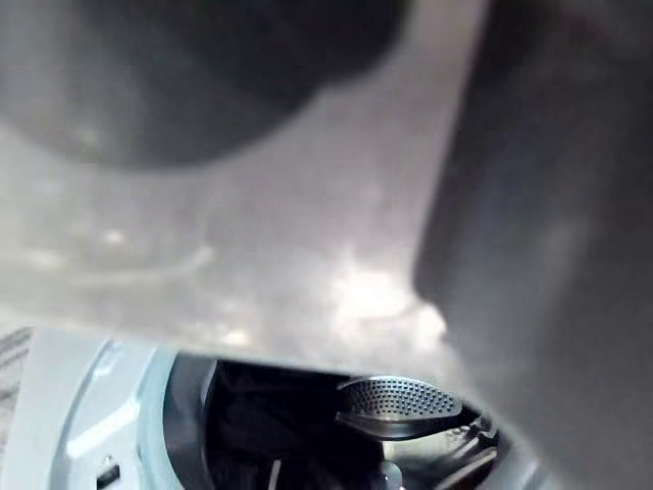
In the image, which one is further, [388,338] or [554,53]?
[388,338]

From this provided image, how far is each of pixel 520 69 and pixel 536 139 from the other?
17 mm

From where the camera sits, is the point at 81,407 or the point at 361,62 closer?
the point at 361,62

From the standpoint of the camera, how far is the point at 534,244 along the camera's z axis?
9.5cm

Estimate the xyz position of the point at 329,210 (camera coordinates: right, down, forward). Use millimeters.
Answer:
(-1, -14, 95)

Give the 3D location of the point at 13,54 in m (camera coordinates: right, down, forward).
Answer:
(-0.138, -0.087, 0.130)

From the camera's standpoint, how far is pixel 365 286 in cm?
10.7

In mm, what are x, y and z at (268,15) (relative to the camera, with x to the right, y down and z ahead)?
(-15, -55, 72)

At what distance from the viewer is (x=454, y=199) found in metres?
0.09

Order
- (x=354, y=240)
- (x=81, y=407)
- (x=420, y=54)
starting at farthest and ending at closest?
(x=81, y=407), (x=420, y=54), (x=354, y=240)

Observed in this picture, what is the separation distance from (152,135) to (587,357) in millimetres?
155

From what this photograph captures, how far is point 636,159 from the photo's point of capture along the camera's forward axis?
75mm

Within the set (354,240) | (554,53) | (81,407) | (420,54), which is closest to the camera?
(554,53)

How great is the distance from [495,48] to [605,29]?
22mm

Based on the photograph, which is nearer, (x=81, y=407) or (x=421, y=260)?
(x=421, y=260)

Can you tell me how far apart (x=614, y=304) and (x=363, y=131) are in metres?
0.10

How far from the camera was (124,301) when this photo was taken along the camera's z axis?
0.392 feet

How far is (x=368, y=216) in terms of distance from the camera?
94mm

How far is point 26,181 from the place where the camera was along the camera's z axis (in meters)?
0.10

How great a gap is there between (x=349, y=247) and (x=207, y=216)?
0.150ft

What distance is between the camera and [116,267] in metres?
0.11

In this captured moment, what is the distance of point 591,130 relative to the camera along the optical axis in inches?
4.20

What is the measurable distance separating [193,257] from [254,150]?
0.04 meters
